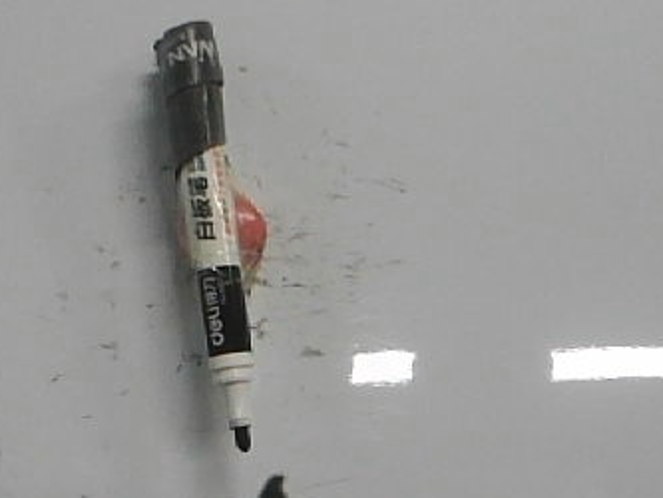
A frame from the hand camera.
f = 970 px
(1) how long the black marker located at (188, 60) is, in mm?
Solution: Approximately 137mm
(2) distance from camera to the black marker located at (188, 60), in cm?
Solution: Approximately 31.4cm
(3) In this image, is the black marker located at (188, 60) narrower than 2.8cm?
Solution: Yep
